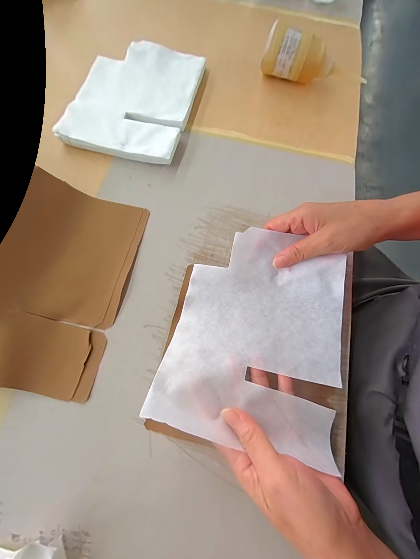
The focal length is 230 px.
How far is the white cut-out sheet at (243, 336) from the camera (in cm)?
24.8
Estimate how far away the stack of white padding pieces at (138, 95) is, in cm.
37.6
